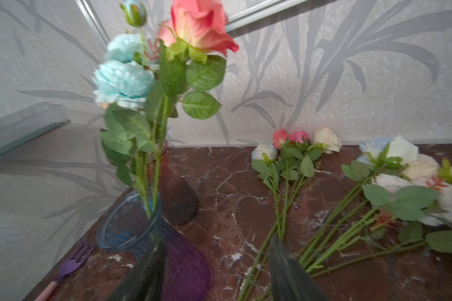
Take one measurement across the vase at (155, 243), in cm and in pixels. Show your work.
Real span ≈ 23.4 cm
Endpoints: (113, 208), (207, 287)
Span in the image = √((207 - 113)² + (287 - 208)²) = 123 px
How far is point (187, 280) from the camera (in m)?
0.329
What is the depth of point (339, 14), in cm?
41.6
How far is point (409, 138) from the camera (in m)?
0.483
